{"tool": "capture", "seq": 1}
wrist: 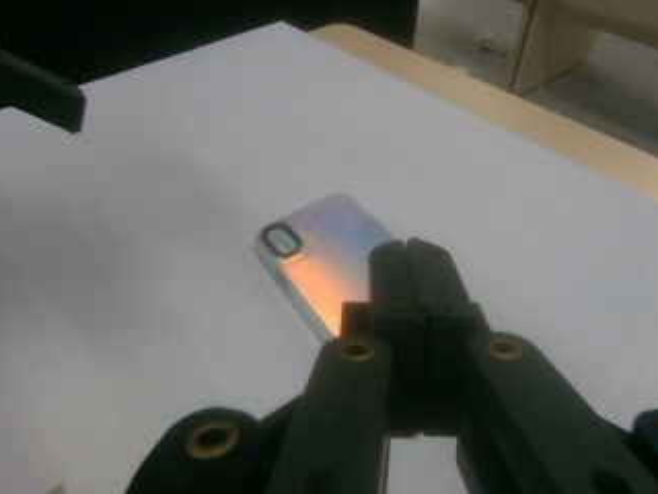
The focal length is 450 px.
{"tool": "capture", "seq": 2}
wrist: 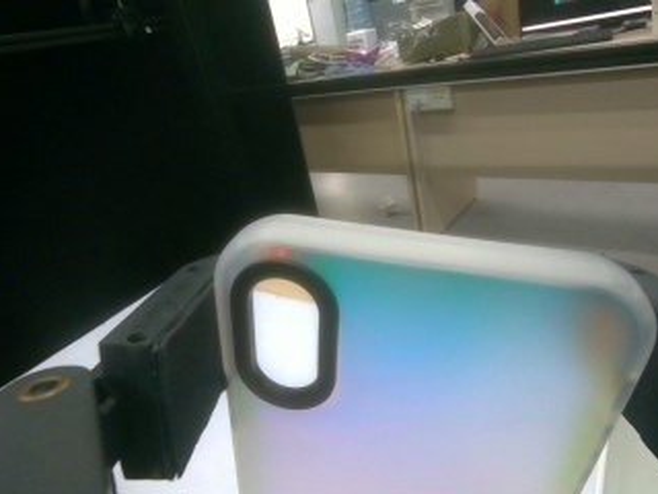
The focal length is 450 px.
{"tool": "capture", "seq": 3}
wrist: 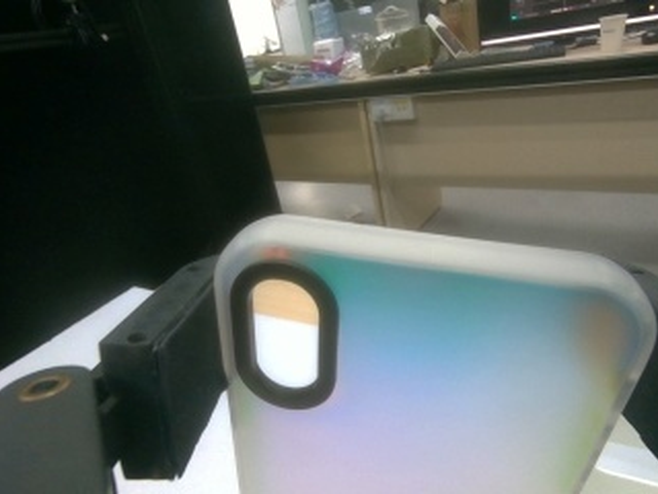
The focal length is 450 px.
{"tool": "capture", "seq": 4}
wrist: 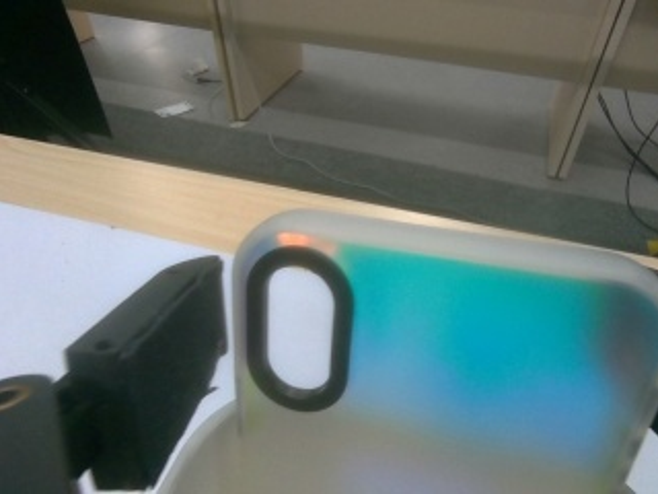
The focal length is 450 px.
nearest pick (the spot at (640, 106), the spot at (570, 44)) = spot at (570, 44)
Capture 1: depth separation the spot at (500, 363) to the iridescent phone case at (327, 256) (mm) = 224
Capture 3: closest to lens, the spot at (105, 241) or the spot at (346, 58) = spot at (105, 241)
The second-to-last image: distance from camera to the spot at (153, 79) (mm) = 1418
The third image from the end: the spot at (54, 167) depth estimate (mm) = 1197
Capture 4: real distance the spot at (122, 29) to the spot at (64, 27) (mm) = 1559
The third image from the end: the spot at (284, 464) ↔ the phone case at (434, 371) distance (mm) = 39
